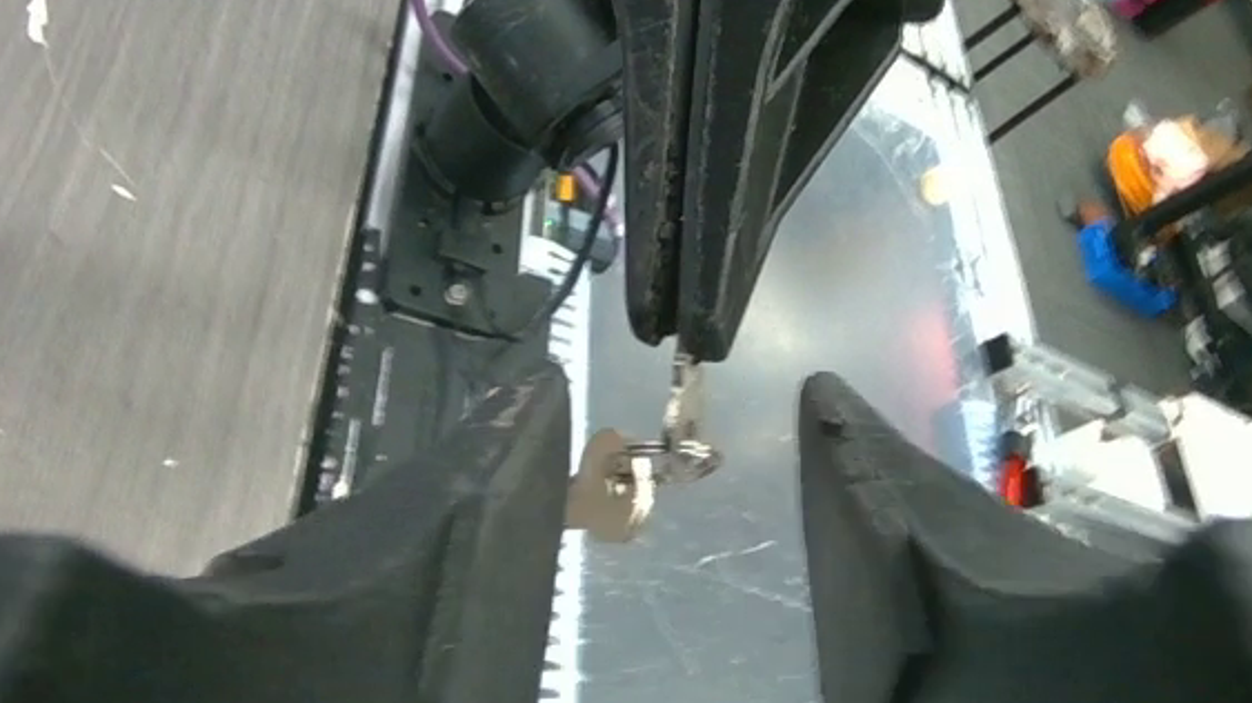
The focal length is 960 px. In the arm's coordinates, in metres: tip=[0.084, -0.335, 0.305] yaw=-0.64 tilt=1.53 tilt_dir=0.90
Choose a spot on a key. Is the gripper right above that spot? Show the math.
Key: pixel (612, 488)
Going straight down, the gripper lands at: (592, 436)
Gap right in the image ~ 0.006 m
Gap up in the image ~ -0.007 m
Image right, in the arm's axes = (cos(yaw), sin(yaw)) = (cos(-0.64), sin(-0.64)) = (0.802, -0.597)
Image up, in the arm's axes = (-sin(yaw), cos(yaw)) = (0.597, 0.802)
Move = gap right * image right + gap up * image up = 0.006 * (0.802, -0.597) + (-0.007) * (0.597, 0.802) = (0.001, -0.009) m
New position = tip + move = (0.084, -0.335) + (0.001, -0.009) = (0.085, -0.344) m
Distance to move = sqrt(0.001**2 + (-0.009)**2) = 0.009 m
Lined up (within 0.02 m)? 0.009 < 0.02, so yes
